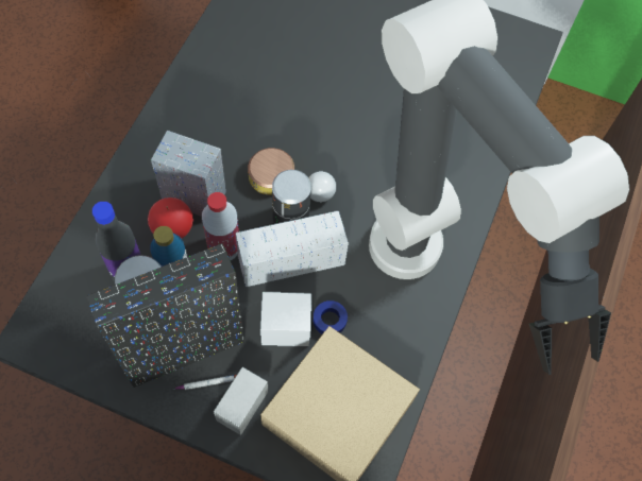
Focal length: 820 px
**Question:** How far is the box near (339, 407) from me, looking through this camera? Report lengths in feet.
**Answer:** about 4.1 ft

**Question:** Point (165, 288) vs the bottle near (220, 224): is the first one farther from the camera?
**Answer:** no

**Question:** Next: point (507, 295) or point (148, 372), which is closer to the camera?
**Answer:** point (148, 372)

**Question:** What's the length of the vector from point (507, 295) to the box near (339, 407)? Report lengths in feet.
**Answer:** about 3.2 ft

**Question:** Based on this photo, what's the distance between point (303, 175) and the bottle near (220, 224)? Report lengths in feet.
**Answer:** about 0.6 ft

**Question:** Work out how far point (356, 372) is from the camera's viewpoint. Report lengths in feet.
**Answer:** about 4.2 ft

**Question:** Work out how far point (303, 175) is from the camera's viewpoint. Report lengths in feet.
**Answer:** about 4.5 ft

